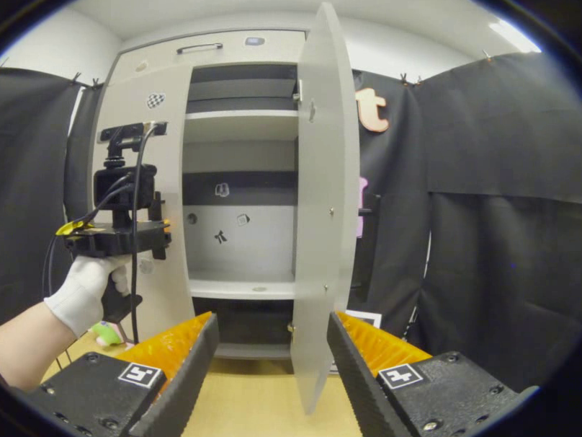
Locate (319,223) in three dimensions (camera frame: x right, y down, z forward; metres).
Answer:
(0.037, 0.008, 0.300)

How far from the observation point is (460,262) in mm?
864

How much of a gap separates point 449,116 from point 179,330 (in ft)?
4.232

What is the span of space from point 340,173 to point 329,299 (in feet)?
0.495

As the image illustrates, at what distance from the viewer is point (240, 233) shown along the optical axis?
0.834 meters

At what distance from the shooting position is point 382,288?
108.8 cm

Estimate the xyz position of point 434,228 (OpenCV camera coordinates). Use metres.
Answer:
(0.740, 0.052, 1.025)

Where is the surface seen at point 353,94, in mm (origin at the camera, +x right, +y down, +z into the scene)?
(61, -133, 184)

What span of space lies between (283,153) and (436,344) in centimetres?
135.3

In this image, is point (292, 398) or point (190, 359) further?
point (292, 398)

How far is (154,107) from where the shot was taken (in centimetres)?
39.1

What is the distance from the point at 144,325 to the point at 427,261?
128.8cm

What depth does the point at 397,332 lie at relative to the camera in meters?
1.159

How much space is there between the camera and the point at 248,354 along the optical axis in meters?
0.564

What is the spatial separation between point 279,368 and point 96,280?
0.714 meters

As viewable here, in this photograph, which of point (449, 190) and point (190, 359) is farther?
point (449, 190)

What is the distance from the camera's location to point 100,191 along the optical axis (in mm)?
215

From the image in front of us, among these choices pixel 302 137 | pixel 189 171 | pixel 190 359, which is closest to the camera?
pixel 190 359

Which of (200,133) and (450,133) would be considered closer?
(200,133)

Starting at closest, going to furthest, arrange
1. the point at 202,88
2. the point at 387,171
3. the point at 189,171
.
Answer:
the point at 202,88 → the point at 189,171 → the point at 387,171

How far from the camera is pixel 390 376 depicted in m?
0.064

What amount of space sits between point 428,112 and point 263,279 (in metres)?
1.219

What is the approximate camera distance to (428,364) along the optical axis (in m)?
0.065
